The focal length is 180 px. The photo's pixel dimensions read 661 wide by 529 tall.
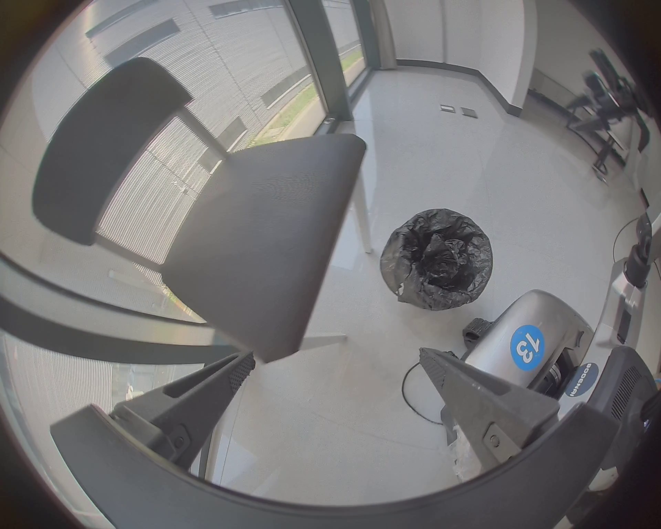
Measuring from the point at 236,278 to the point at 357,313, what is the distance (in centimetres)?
45.5

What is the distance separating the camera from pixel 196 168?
0.40 meters

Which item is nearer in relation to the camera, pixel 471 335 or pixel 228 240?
pixel 228 240

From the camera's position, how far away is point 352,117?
1004mm

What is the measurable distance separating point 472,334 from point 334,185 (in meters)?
0.52

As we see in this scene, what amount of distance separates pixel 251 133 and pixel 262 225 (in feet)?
2.11

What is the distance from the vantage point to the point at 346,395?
504 mm

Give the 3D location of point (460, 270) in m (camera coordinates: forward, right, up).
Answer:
(0.338, 0.283, -0.013)

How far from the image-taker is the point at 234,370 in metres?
0.07

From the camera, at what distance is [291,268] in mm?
207

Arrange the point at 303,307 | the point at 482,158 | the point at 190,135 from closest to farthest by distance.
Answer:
the point at 303,307 → the point at 190,135 → the point at 482,158

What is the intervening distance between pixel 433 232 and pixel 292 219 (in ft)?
1.10

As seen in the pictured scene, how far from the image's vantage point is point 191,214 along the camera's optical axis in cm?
29.3

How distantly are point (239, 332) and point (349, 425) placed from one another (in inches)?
21.58

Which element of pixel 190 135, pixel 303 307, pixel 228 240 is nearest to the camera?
pixel 303 307

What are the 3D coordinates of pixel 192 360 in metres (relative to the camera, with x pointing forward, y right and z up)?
(0.383, -0.389, -0.267)

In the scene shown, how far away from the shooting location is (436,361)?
0.07 meters

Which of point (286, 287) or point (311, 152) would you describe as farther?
point (311, 152)

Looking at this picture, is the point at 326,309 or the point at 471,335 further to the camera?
the point at 326,309

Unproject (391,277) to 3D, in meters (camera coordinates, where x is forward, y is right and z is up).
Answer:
(0.400, 0.140, -0.029)

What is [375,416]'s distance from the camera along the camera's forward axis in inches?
18.04

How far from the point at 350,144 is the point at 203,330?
70.9 centimetres

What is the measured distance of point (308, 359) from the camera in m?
0.57
